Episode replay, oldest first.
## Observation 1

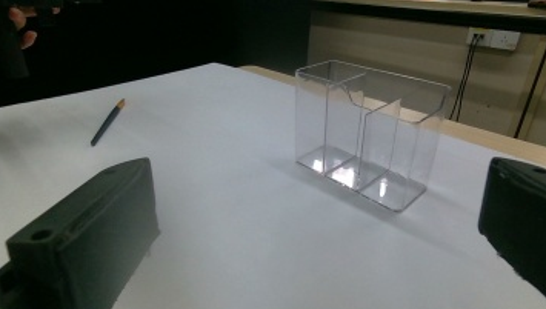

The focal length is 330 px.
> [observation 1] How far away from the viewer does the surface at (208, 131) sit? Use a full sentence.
In camera coordinates, the surface at (208, 131) has a depth of 17.4 in.
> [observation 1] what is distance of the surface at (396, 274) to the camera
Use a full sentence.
The surface at (396, 274) lies at roughly 9.3 in from the camera.
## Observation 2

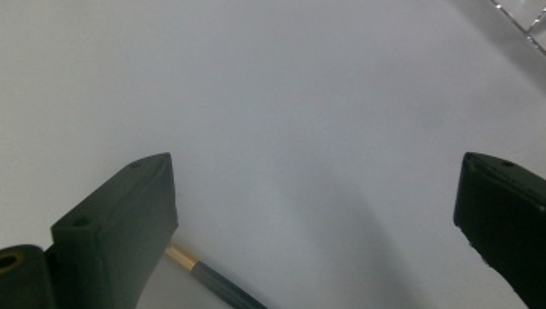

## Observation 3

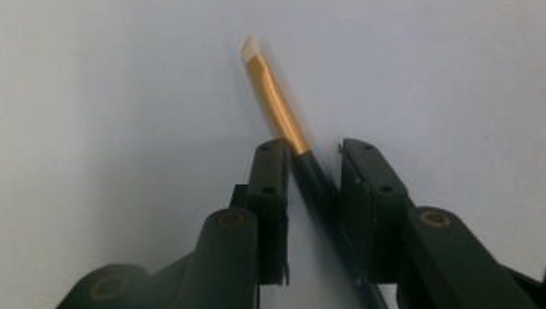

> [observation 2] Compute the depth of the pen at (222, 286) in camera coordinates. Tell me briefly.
The pen at (222, 286) sits 6.1 in from the camera.
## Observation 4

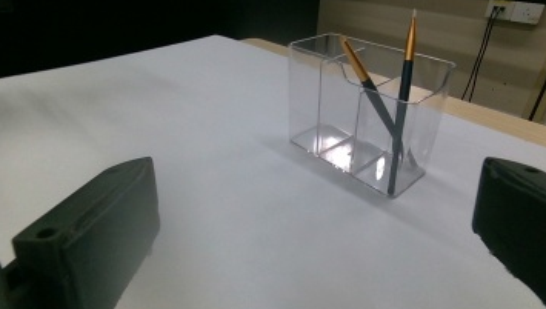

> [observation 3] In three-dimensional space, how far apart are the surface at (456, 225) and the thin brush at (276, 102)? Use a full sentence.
From the surface at (456, 225) to the thin brush at (276, 102) it is 2.7 in.
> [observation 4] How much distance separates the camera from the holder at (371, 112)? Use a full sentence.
The holder at (371, 112) has a depth from the camera of 10.0 in.
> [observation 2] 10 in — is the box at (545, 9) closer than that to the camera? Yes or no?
Yes.
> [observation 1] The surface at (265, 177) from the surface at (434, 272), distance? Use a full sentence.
The Euclidean distance from the surface at (265, 177) to the surface at (434, 272) measures 6.9 in.
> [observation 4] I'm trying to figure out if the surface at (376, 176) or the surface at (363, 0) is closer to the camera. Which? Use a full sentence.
Comparing how far the surface at (376, 176) and the surface at (363, 0) are from the camera, the nearer is the surface at (376, 176).
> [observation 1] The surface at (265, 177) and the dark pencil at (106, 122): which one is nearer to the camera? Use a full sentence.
Between the surface at (265, 177) and the dark pencil at (106, 122), the lens is nearest to the surface at (265, 177).
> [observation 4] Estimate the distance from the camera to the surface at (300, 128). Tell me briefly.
The surface at (300, 128) is at a depth of 13.0 in.
